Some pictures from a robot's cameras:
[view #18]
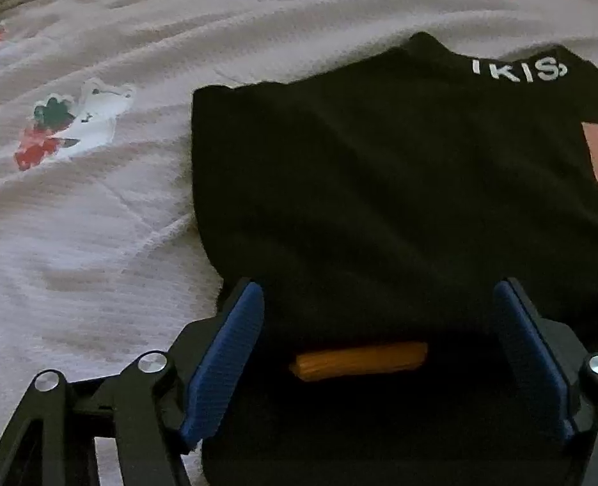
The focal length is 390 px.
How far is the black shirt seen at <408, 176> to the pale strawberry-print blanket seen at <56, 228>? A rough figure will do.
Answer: 8 in
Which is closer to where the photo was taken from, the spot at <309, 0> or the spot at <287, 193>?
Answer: The spot at <287, 193>
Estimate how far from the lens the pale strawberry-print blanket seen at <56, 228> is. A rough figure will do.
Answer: 8 in
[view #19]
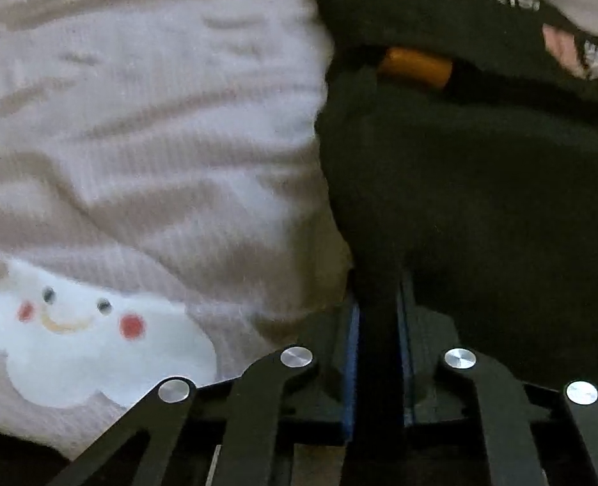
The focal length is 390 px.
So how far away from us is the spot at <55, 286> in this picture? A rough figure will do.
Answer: 6 in
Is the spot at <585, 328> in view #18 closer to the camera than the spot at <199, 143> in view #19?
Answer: Yes
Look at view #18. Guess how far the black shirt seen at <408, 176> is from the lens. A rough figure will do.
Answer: 7 in
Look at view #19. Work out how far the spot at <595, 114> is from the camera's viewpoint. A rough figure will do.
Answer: 10 in
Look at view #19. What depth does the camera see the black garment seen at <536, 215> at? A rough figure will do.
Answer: 7 in
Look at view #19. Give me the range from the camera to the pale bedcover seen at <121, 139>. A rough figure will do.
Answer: 7 in
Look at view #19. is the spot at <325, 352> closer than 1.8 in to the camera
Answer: No
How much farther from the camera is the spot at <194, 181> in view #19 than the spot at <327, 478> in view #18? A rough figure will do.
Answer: 2 in
